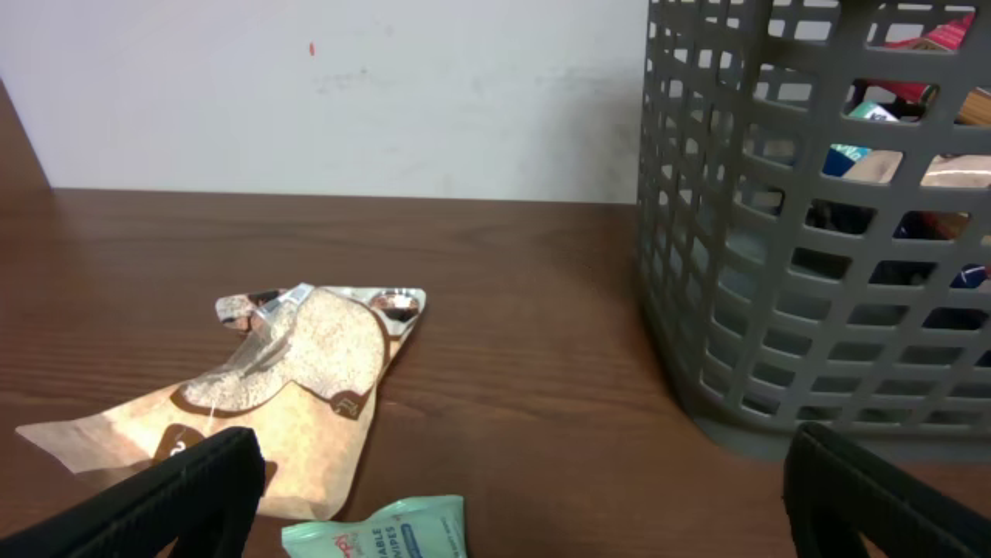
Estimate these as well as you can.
Operator: If the gripper moved a little to the right in this view, would it get closer to the cream snack pouch at (290, 388)?
Robot: no
Operator: Splitting the photo down the middle, which half would be safe to throw away if the cream snack pouch at (290, 388) is needed, right or left?
Robot: right
Operator: Reading the image from its top edge downward, does the teal wipes packet at (414, 529) come after the cream snack pouch at (290, 388)?
Robot: yes
